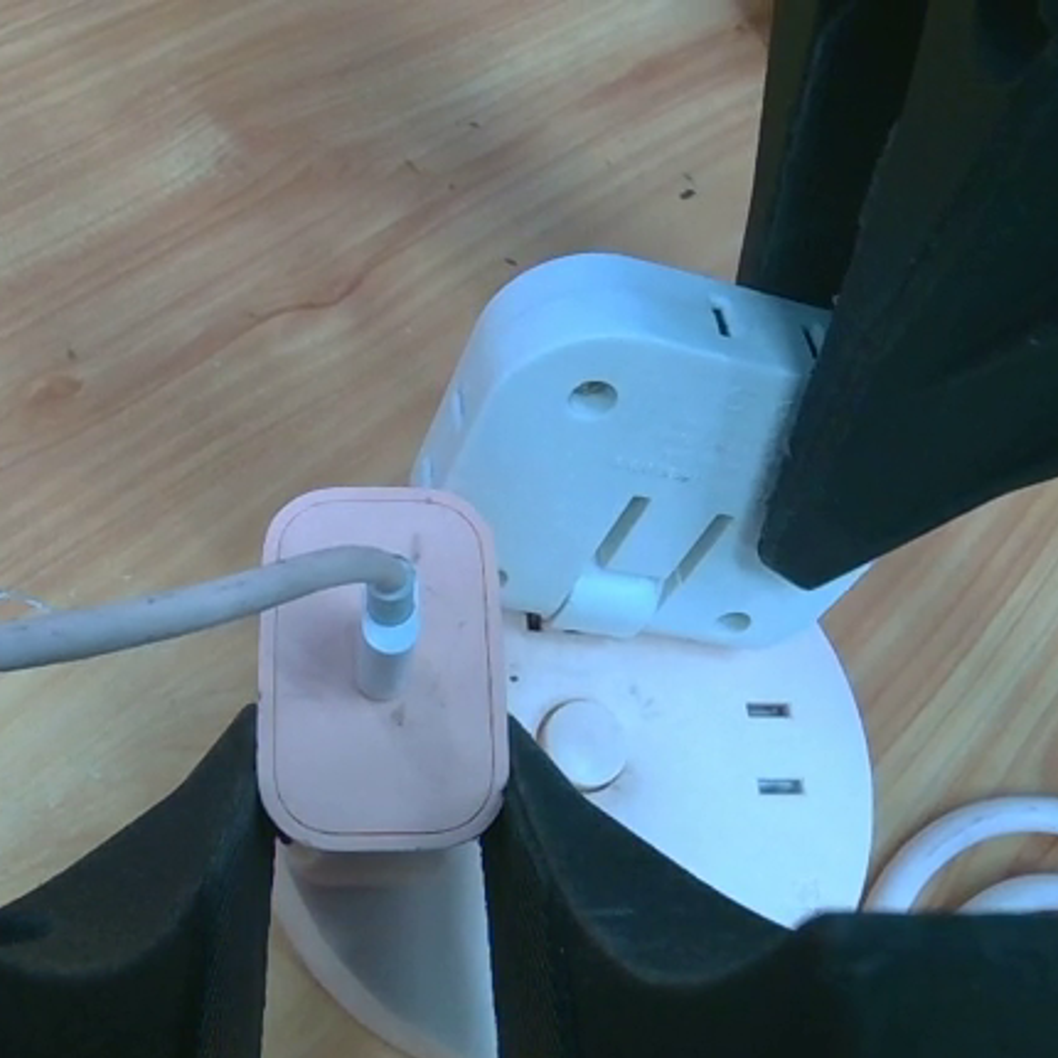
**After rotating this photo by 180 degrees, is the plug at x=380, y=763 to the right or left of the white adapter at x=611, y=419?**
Right.

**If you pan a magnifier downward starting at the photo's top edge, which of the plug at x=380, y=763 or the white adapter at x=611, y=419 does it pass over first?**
The white adapter.

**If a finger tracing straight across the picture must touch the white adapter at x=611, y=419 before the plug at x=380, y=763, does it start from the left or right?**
Right.

